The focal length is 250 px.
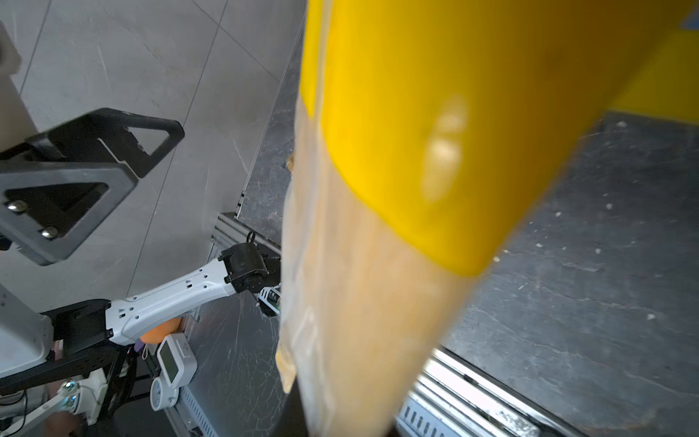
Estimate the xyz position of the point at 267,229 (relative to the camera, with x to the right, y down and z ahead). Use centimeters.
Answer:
(-18.1, 2.8, 65.1)

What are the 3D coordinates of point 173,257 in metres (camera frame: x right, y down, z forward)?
(-0.468, 0.105, 0.711)

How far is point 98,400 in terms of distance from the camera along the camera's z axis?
0.945 m

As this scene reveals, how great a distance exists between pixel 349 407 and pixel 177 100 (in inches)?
29.17

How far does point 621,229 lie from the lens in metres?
0.309

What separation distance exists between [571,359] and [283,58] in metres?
0.930

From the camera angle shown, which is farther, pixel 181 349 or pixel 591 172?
pixel 181 349

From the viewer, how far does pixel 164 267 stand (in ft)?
2.295

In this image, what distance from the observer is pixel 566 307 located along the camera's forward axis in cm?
32.3

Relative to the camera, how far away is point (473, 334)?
1.220 feet

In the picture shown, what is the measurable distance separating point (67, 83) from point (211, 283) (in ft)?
1.469

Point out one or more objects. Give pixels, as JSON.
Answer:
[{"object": "long yellow packet", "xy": [397, 189]}]

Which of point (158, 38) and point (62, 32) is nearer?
point (62, 32)

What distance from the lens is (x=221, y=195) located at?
30.08 inches

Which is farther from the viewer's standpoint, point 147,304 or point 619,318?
point 147,304

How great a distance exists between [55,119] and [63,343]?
386 mm

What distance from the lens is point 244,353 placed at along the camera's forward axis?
2.001 feet

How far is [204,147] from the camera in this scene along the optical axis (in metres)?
0.685
